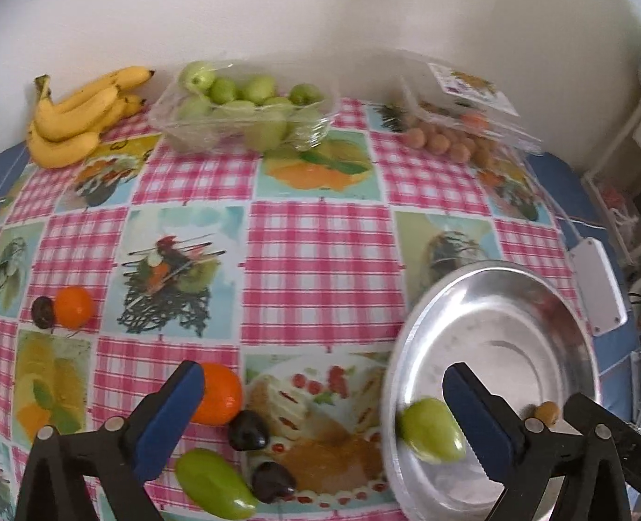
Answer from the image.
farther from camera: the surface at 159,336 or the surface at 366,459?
The surface at 159,336
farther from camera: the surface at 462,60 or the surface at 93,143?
The surface at 462,60
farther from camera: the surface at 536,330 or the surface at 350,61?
The surface at 350,61
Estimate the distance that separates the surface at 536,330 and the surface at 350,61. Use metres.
0.379 meters
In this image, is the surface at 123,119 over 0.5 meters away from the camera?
No
